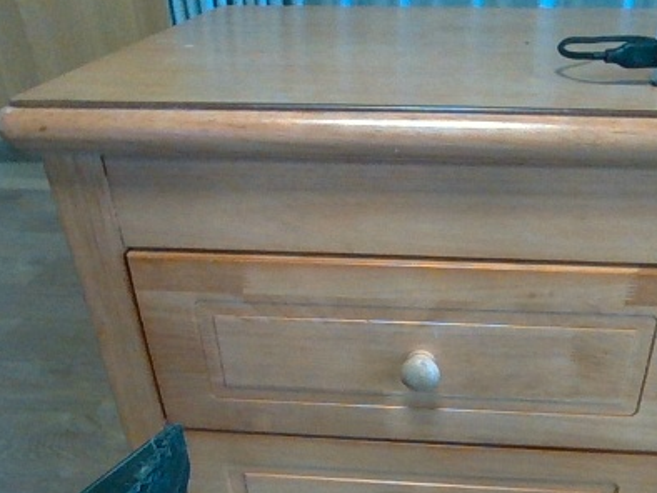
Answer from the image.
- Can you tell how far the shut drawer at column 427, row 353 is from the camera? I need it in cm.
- 42.4 cm
